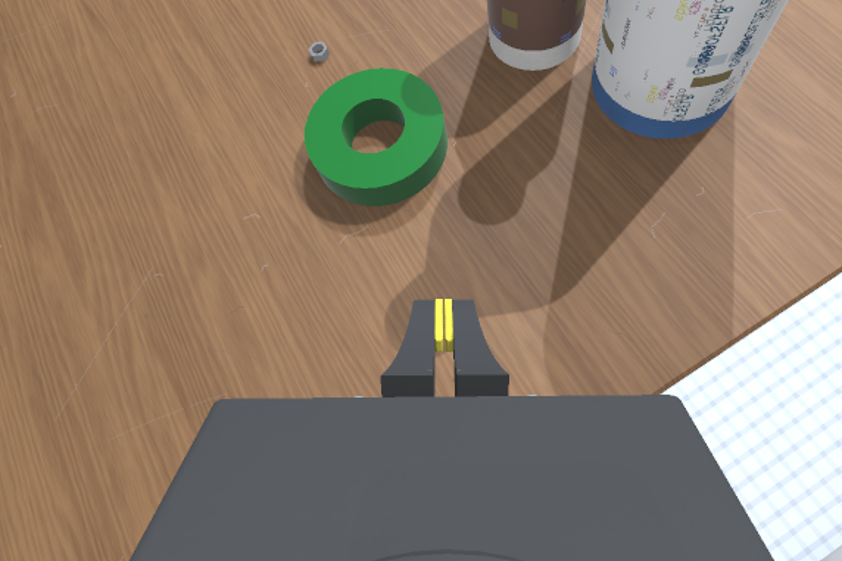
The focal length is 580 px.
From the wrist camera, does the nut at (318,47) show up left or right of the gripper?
Left.
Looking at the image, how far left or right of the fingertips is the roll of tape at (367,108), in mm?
Left: 38 mm.
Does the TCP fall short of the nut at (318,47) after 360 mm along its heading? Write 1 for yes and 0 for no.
0
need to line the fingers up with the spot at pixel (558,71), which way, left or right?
Right.
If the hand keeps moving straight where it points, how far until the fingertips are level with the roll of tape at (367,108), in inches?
Approximately 6.0 in.
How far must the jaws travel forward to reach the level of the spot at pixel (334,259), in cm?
Approximately 10.4 cm.
